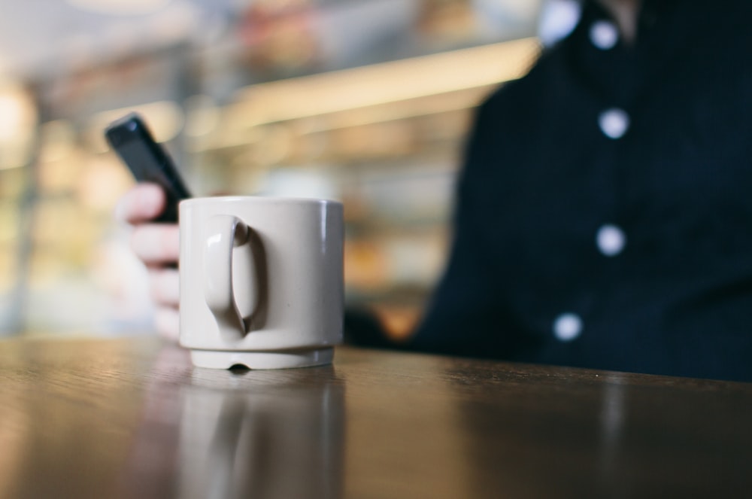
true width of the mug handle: 1.3 centimetres
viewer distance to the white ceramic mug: 50.6 centimetres
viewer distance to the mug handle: 48.3 centimetres
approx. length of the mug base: 7.4 centimetres
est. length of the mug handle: 6.1 centimetres
